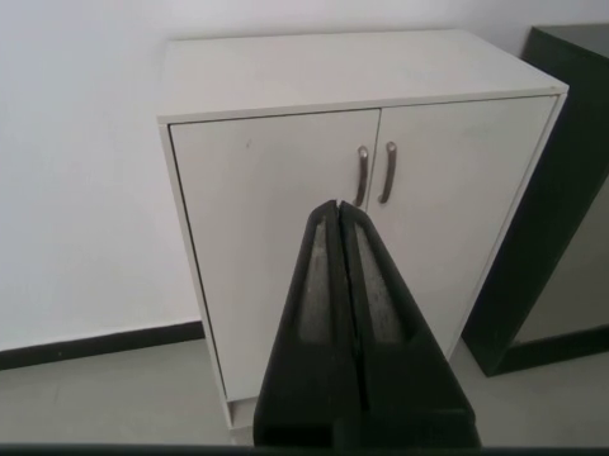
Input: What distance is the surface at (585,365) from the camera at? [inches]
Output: I'd estimate 50.0 inches.
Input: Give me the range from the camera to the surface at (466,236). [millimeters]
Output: It's about 793 millimeters away.
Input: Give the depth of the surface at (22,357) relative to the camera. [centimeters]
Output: Approximately 109.3 centimeters.
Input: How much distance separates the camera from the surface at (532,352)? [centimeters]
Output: 121.4 centimeters, roughly.
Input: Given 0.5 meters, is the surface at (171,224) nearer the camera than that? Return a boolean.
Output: False
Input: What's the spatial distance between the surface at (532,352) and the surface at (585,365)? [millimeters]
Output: roughly 217 millimeters
